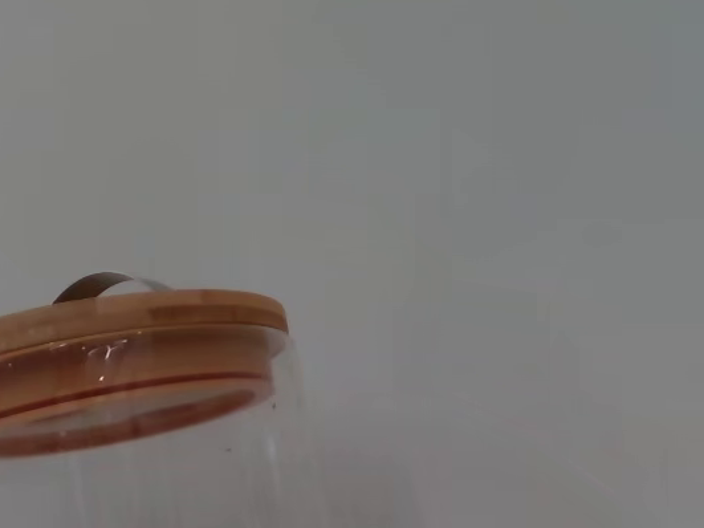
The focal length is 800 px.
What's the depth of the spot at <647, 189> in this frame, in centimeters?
42.7 centimeters
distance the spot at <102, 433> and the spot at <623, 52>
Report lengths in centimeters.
33.9 centimeters
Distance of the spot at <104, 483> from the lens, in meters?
0.419 meters
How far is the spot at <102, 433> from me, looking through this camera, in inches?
14.9 inches
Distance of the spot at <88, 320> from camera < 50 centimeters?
Yes
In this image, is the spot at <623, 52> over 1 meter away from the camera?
No
